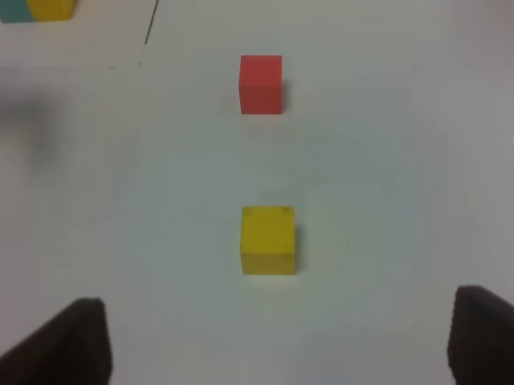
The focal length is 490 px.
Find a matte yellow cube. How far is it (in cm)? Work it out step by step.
Location: (267, 224)
Edge pixels: (267, 206), (267, 274)
Apparent size = 274 - 206 = 68 px
True size: about 5.2 cm
Distance from the camera = focal length * true size / apparent size = 490 * 5.2 / 68 = 37.5 cm
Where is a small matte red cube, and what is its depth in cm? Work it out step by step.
Location: (261, 71)
Edge pixels: (260, 55), (260, 114)
Apparent size = 114 - 55 = 59 px
True size: about 5.5 cm
Distance from the camera = focal length * true size / apparent size = 490 * 5.5 / 59 = 45.7 cm
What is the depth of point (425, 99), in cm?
48.7
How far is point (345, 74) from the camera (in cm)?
51.3
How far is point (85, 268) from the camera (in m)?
0.39
